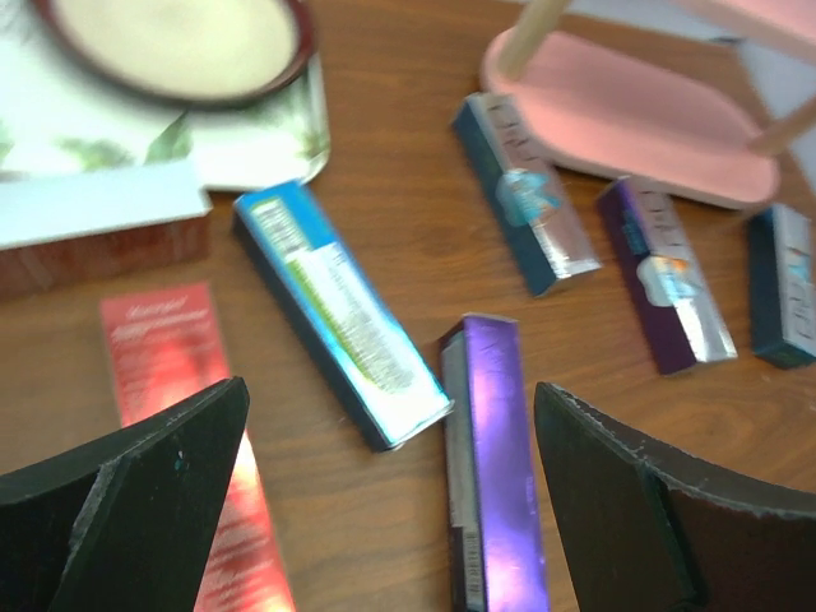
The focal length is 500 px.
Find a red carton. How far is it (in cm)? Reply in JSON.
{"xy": [166, 357], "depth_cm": 26.7}
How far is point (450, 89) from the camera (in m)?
0.49
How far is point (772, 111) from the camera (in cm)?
73.3
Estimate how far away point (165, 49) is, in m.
0.37
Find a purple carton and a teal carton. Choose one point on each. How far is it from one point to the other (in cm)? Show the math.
Purple carton: at (491, 472), depth ≈ 30.2 cm
Teal carton: at (338, 313), depth ≈ 31.4 cm
Difference across the image ≈ 13.6 cm
Depth difference = 31.4 - 30.2 = 1.2 cm
Total distance = √(difference across the image² + depth difference²) = √(13.6² + 1.2²) = 13.7 cm
